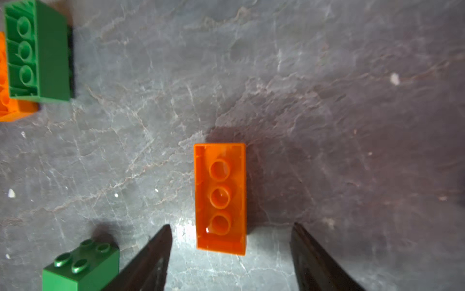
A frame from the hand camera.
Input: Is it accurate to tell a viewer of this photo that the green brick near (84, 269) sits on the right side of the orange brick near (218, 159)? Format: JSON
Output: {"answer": "no"}
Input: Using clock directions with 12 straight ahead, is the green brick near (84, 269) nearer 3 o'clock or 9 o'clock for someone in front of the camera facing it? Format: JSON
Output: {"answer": "3 o'clock"}
